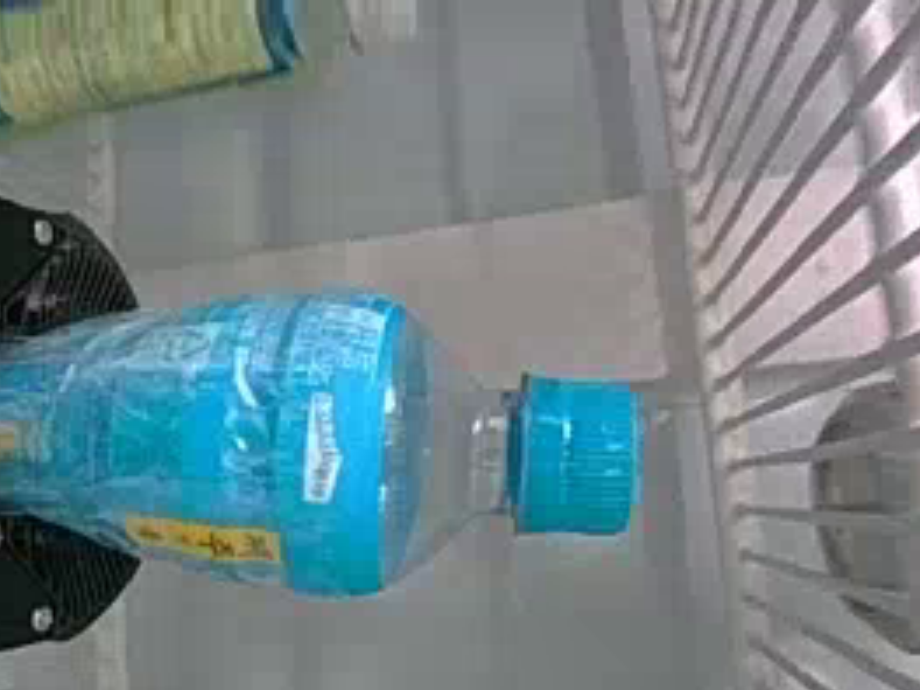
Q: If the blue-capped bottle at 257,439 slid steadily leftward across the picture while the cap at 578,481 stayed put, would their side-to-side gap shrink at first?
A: no
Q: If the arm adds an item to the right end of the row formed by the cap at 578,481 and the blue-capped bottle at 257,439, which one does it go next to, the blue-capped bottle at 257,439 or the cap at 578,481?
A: the cap
